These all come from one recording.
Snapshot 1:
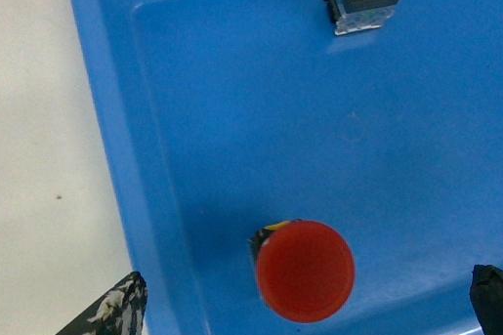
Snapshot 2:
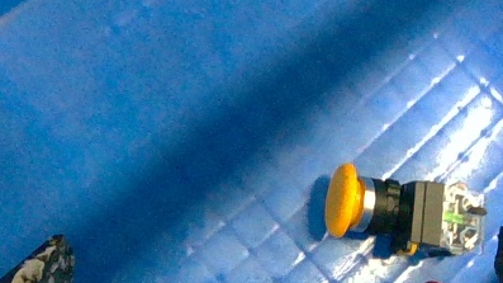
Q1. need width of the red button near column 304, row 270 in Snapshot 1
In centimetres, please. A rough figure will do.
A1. about 4cm

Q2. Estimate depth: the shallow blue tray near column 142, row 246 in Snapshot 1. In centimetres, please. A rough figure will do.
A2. about 19cm

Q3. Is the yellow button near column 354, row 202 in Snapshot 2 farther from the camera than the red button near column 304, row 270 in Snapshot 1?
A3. yes

